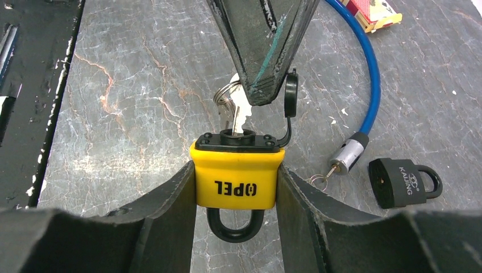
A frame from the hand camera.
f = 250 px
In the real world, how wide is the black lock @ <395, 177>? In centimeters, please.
Approximately 5.2 cm.
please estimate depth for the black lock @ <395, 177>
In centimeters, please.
Approximately 27.3 cm.
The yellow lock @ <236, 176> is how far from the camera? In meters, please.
Approximately 0.125 m.
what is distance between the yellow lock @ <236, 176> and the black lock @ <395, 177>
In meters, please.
Approximately 0.232 m.
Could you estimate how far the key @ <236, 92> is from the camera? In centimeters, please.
Approximately 13.3 cm.
